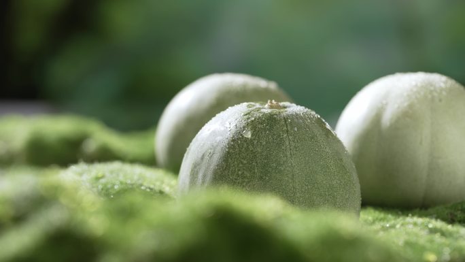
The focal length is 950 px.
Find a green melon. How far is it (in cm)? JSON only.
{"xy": [274, 156], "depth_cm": 60.5}
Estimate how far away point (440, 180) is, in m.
0.732
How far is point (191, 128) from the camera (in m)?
0.816
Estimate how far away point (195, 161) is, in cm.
63.1
